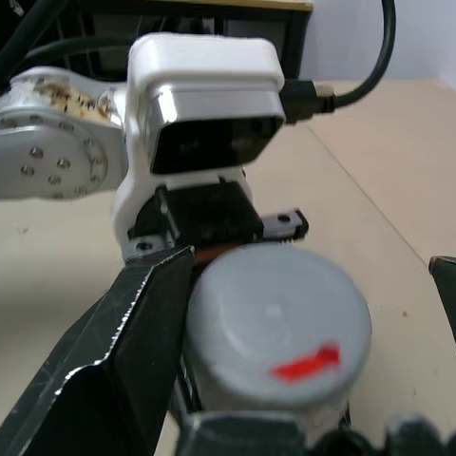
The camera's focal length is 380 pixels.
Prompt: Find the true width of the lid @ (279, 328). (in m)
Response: About 0.046m

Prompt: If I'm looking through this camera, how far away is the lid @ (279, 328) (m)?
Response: About 0.088m

